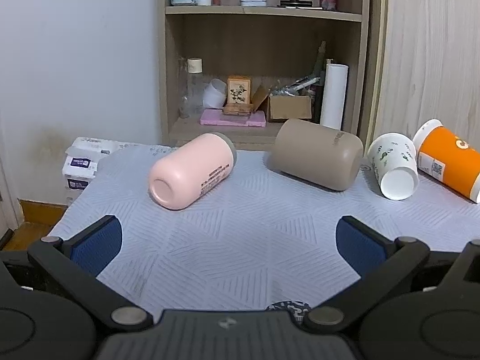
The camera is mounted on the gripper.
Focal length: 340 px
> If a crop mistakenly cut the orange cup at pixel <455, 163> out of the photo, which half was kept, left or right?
left
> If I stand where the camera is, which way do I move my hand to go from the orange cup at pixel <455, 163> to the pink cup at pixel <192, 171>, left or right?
left
